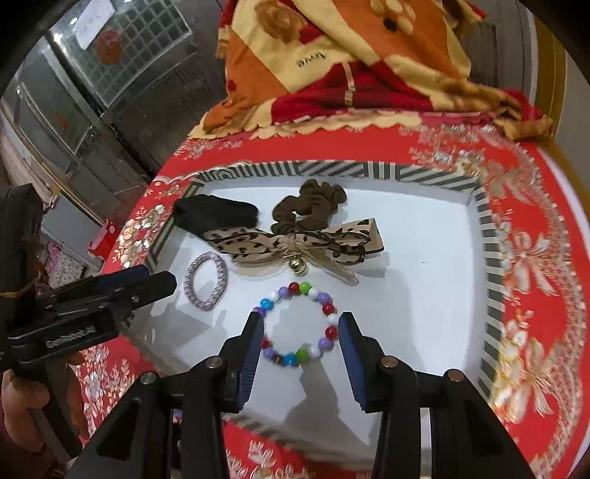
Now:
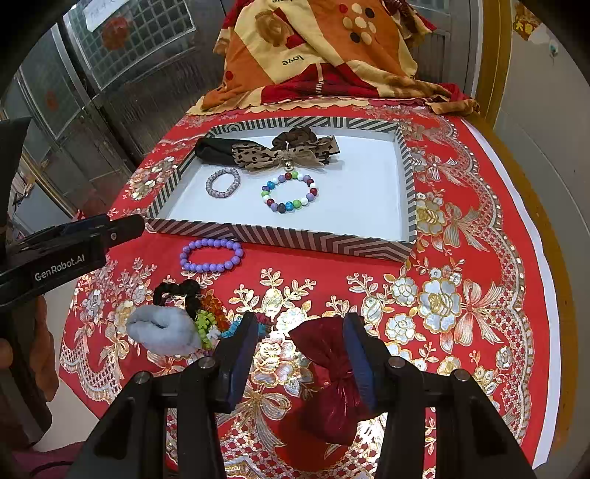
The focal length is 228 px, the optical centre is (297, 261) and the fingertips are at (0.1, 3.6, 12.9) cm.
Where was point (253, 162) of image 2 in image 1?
[242, 255]
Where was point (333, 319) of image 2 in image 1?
out of view
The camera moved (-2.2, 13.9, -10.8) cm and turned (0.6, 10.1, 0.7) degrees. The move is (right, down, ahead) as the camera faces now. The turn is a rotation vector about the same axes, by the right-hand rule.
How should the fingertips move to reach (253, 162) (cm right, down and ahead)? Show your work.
Match in image 1: (242, 255)
Lens distortion: too large to triangulate
Depth ≈ 30.0 cm
Right of the camera ≈ -6.2 cm
Down from the camera ≈ -14.2 cm
From the fingertips = (right, down, depth) - fingertips = (-6.2, -14.2, 30.0) - (0.1, 3.6, 12.9) = (-6.3, -17.8, 17.1) cm
Would closing now pinch that exact spot? no
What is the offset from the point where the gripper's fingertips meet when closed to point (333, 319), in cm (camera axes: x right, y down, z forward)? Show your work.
Match in image 1: out of view, so can't triangulate
Depth ≈ 18.9 cm
Right of the camera ≈ 3.1 cm
Down from the camera ≈ 5.0 cm
From the fingertips = (right, down, depth) - fingertips = (3.1, 5.0, 18.9) - (0.1, 3.6, 12.9) = (3.0, 1.4, 6.0) cm
Would closing now pinch that exact spot? no
